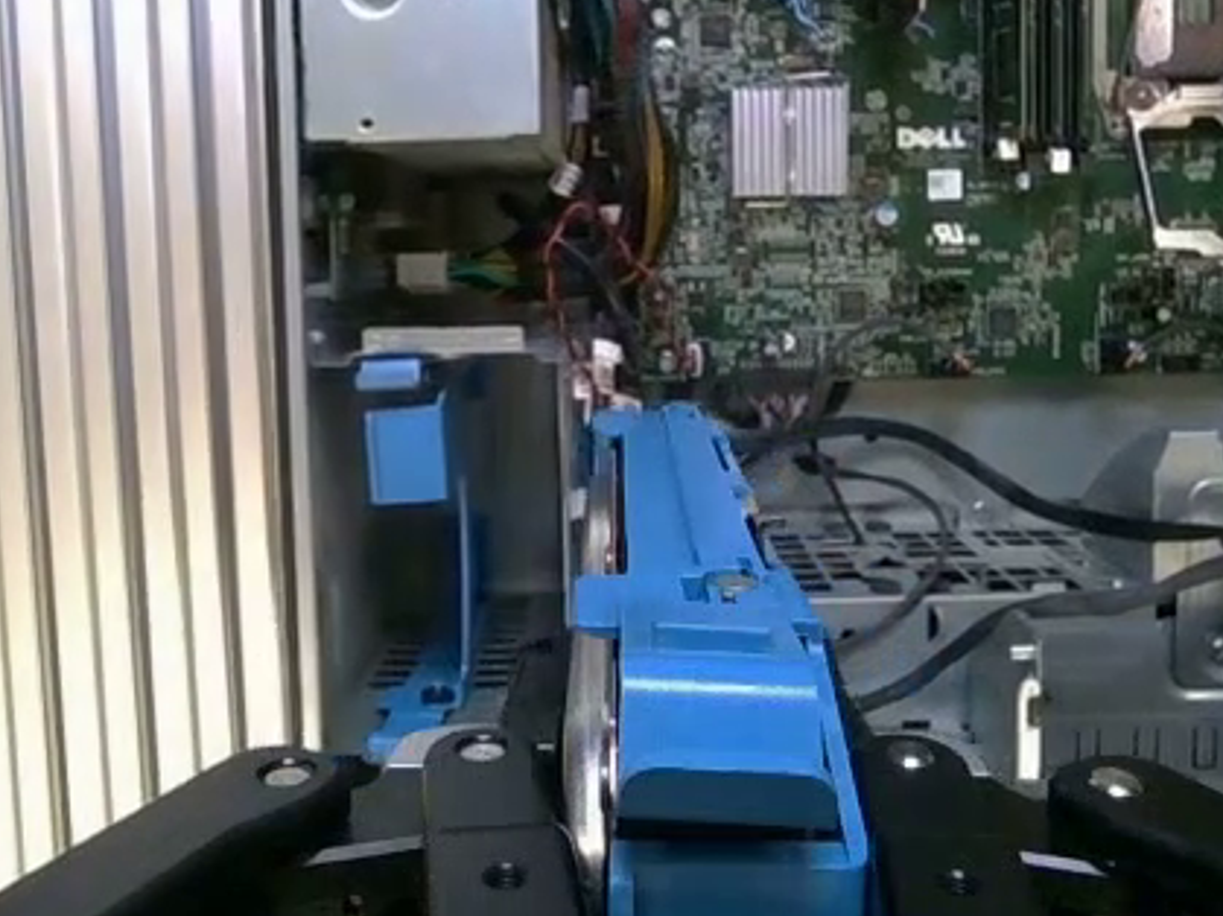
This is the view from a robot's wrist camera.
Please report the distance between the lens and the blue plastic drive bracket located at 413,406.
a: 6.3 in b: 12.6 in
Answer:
b
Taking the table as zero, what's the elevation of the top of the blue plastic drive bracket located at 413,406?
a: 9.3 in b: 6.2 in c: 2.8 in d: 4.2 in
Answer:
b
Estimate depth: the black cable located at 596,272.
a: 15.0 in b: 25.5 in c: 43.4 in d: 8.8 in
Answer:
a
